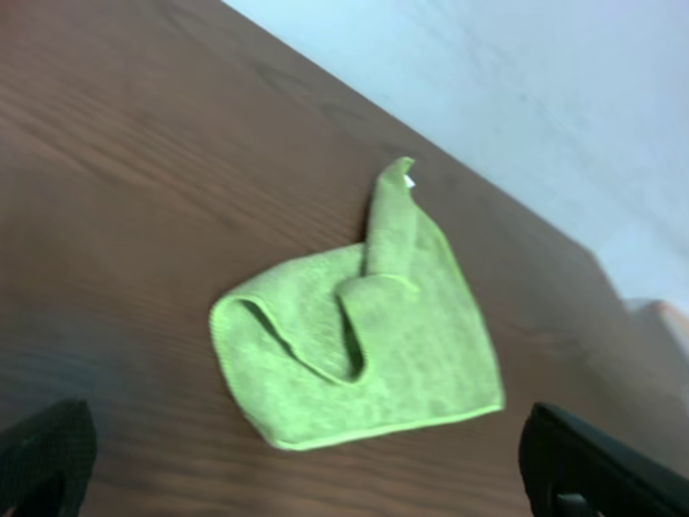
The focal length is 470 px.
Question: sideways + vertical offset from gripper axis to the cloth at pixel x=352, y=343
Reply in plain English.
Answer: Move the gripper 3.5 centimeters to the right and 12.7 centimeters down.

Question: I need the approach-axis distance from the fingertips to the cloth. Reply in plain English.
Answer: Around 19.9 centimeters to go.

